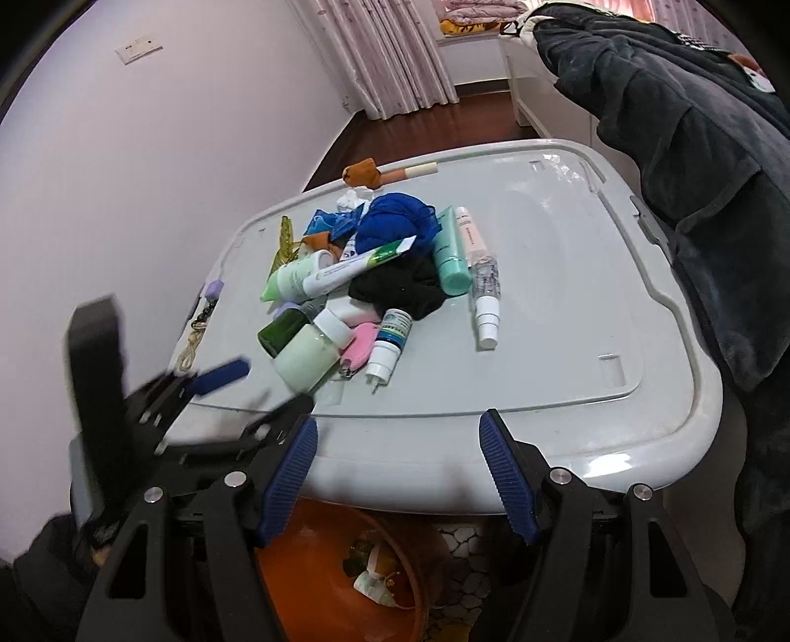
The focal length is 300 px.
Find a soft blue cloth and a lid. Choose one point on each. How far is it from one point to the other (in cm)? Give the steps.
Soft blue cloth: pixel (396, 217), depth: about 26.7 cm
Lid: pixel (338, 333), depth: about 24.9 cm
Difference in the image plane: about 11.9 cm
Depth difference = 26.7 - 24.9 = 1.8 cm
Distance = sqrt(difference in the image plane^2 + depth difference^2) = sqrt(11.9^2 + 1.8^2) = 12.0 cm
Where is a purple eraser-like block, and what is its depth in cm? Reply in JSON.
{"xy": [212, 291], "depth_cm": 41.1}
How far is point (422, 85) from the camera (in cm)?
130.8
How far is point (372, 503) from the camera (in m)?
0.20
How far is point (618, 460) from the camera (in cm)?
15.1
